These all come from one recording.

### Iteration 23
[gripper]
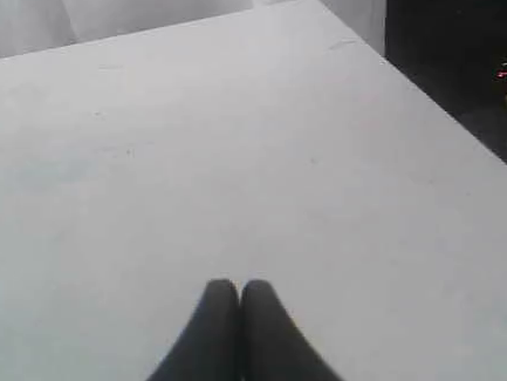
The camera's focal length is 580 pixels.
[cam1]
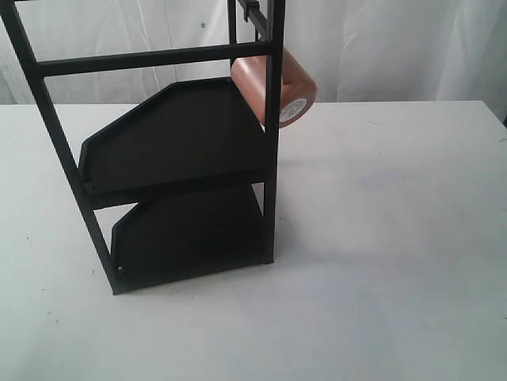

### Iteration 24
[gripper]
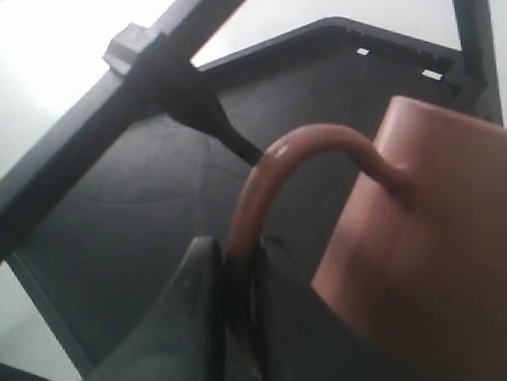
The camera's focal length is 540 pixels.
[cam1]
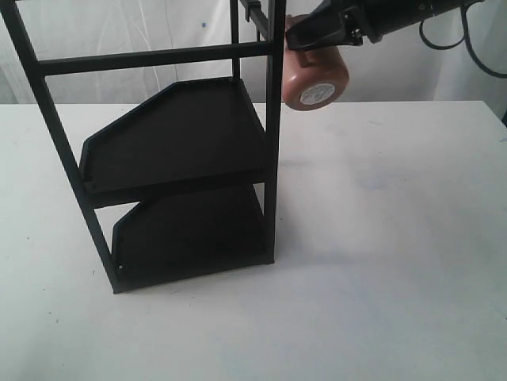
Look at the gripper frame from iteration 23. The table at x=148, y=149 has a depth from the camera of 20.1 in.
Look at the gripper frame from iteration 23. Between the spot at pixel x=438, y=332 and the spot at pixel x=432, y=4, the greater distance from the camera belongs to the spot at pixel x=432, y=4.
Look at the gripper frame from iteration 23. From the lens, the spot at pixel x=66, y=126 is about 21.7 in away.
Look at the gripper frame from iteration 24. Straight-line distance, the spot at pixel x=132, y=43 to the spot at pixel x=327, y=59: 7.8 in.
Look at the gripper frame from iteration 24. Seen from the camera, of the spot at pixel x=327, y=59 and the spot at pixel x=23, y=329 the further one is the spot at pixel x=23, y=329.
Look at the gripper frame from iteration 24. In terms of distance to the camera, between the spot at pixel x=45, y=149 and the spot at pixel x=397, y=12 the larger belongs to the spot at pixel x=397, y=12.
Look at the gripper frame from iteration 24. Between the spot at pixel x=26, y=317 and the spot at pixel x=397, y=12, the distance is 19.7 in.
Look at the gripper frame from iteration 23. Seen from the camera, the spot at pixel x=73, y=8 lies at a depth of 29.3 in.
